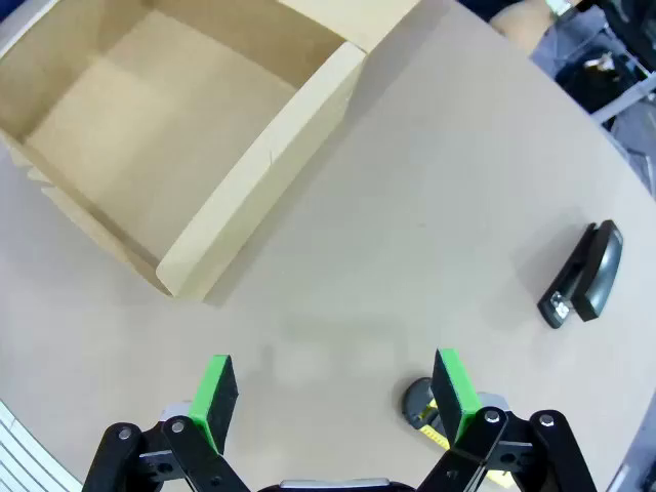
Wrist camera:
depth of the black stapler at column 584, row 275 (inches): 10.2
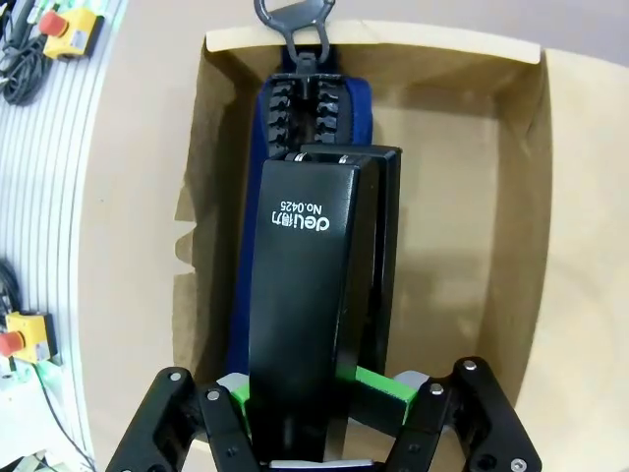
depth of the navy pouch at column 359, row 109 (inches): 6.3
